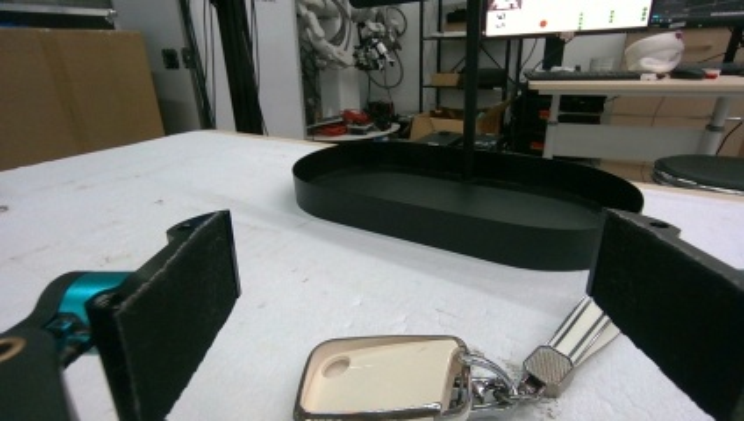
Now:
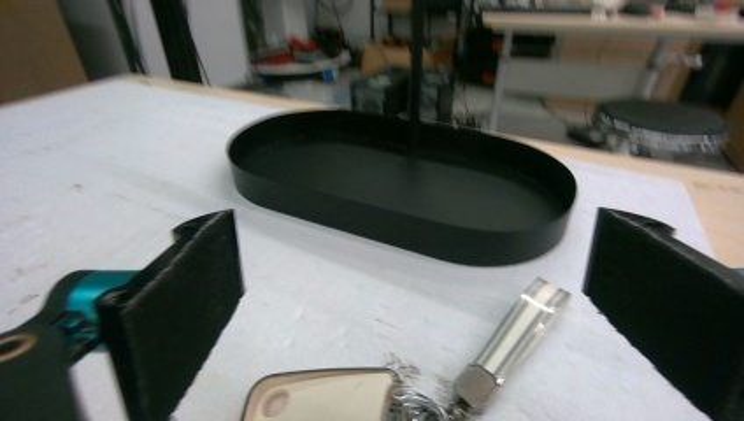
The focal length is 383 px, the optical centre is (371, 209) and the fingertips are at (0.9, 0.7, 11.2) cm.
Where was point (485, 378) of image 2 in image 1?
[558, 358]
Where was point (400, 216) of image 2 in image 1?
[459, 218]
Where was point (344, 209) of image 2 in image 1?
[402, 215]
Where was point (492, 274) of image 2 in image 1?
[556, 277]
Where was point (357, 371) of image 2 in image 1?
[421, 338]
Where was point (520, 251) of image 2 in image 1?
[584, 255]
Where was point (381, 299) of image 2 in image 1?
[441, 293]
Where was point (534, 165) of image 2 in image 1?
[593, 187]
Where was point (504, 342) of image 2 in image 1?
[575, 329]
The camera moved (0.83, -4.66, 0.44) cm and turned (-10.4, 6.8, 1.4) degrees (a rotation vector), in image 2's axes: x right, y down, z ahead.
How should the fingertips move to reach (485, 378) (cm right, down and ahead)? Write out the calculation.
Same point in image 1: (558, 358)
Lens distortion: small
With the camera's turn undone = (558, 358) rotated by (10.4, -6.8, -1.4) degrees = (499, 274)
Disparity in y = 274 − 378 = -104 px
Pixels from centre = 274 − 209 = 65 px
Depth = (focal length × move down − pixels from centre × move ahead) ÷ disparity = (383 × (-4.66) − 65 × 0.44) ÷ (-104) = (-1784.78 − 28.6) ÷ (-104) = -1813.38 ÷ (-104) = 17.4 cm
Right of the camera = (x − centre x) × depth ÷ focal length = (485 − 371) × 17.4 ÷ 383 = 5.2 cm
Down from the camera = (y − centre y) × depth ÷ focal length = (378 − 209) × 17.4 ÷ 383 = 7.7 cm
From the fingertips = (right, down, depth) − fingertips = (5.2, 7.7, 17.4) − (0.9, 0.7, 11.2) = (4.3, 7.0, 6.2) cm
Between the fingers? no
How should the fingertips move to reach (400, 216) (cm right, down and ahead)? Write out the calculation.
Same point in image 1: (459, 218)
Lens distortion: small
With the camera's turn undone = (459, 218) rotated by (10.4, -6.8, -1.4) degrees = (412, 147)
Disparity in y = 147 − 216 = -69 px
Pixels from centre = 147 − 209 = -62 px
Depth = (focal length × move down − pixels from centre × move ahead) ÷ disparity = (383 × (-4.66) − (-62) × 0.44) ÷ (-69) = (-1784.78 − (-27.28)) ÷ (-69) = -1757.5 ÷ (-69) = 25.5 cm
Right of the camera = (x − centre x) × depth ÷ focal length = (400 − 371) × 25.5 ÷ 383 = 1.9 cm
Down from the camera = (y − centre y) × depth ÷ focal length = (216 − 209) × 25.5 ÷ 383 = 0.5 cm
From the fingertips = (right, down, depth) − fingertips = (1.9, 0.5, 25.5) − (0.9, 0.7, 11.2) = (1.0, -0.2, 14.3) cm
Between the fingers? no
